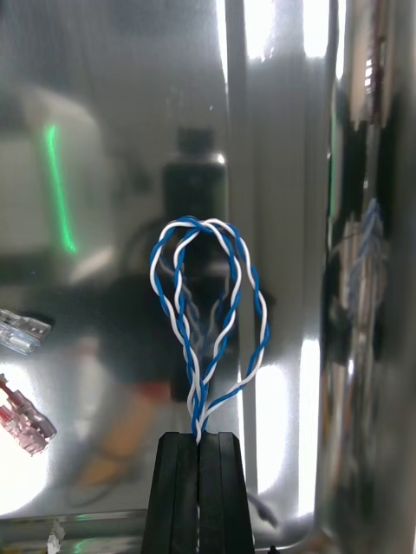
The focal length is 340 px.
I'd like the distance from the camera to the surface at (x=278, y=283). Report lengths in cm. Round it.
Depth: 11 cm.
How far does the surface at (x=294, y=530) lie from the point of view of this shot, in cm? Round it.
It's 14 cm away.
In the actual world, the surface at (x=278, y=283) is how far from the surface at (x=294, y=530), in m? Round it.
Looks like 0.11 m.
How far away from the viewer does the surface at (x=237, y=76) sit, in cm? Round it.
Roughly 9 cm.
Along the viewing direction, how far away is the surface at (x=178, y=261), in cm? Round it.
It's 11 cm away.
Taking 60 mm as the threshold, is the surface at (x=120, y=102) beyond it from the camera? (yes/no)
Yes
